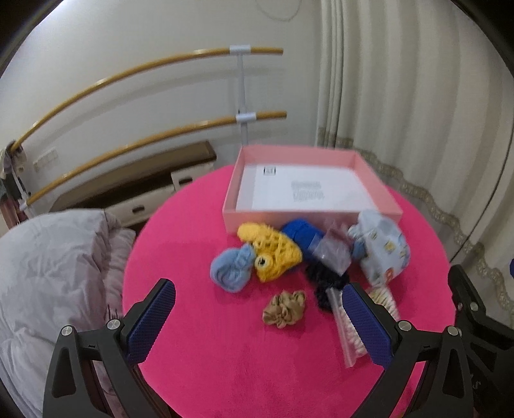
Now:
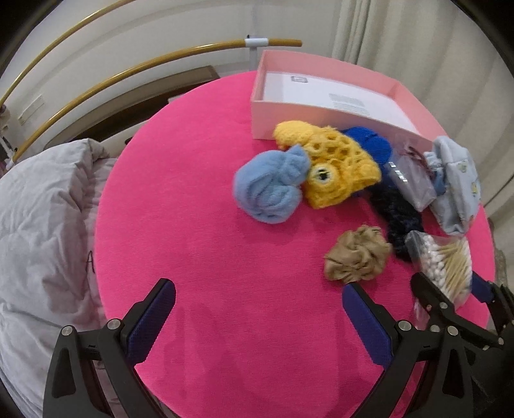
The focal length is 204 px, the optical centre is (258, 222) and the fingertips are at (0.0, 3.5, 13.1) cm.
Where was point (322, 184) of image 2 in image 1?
[261, 267]
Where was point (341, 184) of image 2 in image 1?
[275, 266]
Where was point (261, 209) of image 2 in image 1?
[225, 284]
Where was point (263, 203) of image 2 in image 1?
[226, 280]
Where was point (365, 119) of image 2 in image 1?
[301, 213]
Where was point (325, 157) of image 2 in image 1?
[264, 250]
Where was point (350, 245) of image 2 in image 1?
[274, 303]
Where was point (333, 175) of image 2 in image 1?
[268, 261]
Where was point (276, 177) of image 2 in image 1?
[232, 266]
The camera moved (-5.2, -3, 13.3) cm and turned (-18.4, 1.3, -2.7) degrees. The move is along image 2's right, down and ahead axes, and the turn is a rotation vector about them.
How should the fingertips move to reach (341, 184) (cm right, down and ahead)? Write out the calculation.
Match in image 1: (275, 266)
Lens distortion: too large to triangulate
Depth by eye: about 14.7 cm
Right of the camera: about 6.4 cm
Down from the camera: about -3.0 cm
From the fingertips = (right, down, depth) - fingertips = (6.4, -3.0, 14.7) - (0.0, 3.5, 13.1) = (6.4, -6.5, 1.6) cm
Is that point where the fingertips would close? no
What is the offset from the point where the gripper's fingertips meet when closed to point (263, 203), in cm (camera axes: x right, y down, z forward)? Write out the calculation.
Match in image 1: (226, 280)
Lens distortion: small
Without the rotation = (226, 280) rotated by (18.4, -1.3, 2.7) degrees = (221, 211)
Disparity in x = 221 - 263 = -42 px
Pixels from centre = 221 - 258 = -37 px
Depth = (focal length * move right - pixels from centre * move ahead) / disparity = (204 * (-5.2) - (-37) * 13.3) / (-42) = (-1060.8 - (-492.1)) / (-42) = -568.7 / (-42) = 13.5 cm
Right of the camera = (x - centre x) * depth / focal length = (263 - 258) * 13.5 / 204 = 0.3 cm
Down from the camera = (y - centre y) * depth / focal length = (203 - 222) * 13.5 / 204 = -1.3 cm
From the fingertips = (right, down, depth) - fingertips = (0.3, -1.3, 13.5) - (0.0, 3.5, 13.1) = (0.3, -4.8, 0.4) cm
Is that point where the fingertips would close? no
